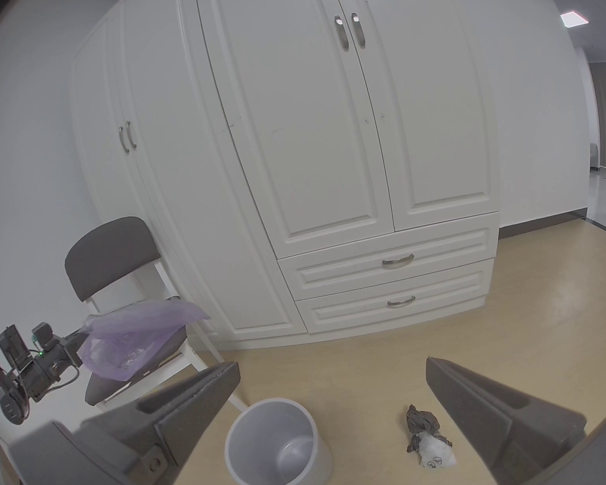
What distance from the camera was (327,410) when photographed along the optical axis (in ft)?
1.785

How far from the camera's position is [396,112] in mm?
471

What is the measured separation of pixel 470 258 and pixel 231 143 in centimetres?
88.5

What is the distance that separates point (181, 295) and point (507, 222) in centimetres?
199.5

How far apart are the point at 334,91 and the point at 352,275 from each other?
0.565m

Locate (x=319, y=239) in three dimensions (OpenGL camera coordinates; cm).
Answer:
(5.3, 1.0, -64.5)

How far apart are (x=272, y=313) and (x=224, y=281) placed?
0.751 ft

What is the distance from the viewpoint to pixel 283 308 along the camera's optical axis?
781 millimetres

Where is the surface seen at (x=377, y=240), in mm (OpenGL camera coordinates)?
(235, 9, -618)

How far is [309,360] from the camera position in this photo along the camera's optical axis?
2.538ft

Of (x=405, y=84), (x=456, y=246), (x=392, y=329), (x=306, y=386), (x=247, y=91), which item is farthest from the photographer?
(x=392, y=329)

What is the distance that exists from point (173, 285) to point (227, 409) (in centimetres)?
56.7

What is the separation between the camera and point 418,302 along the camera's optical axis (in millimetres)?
688

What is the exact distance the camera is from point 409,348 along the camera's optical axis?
2.147 feet

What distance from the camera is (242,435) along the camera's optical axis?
0.376 m

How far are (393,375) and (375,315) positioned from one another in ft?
0.789

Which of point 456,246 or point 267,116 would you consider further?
point 456,246

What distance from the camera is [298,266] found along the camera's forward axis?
69.5 cm

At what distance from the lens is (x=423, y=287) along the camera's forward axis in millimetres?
659

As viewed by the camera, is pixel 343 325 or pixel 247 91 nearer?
pixel 247 91

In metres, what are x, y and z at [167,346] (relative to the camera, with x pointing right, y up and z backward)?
(-0.354, -0.254, -0.434)

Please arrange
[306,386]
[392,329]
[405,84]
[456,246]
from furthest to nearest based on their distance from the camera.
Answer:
[392,329] → [306,386] → [456,246] → [405,84]

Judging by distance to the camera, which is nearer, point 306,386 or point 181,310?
point 181,310
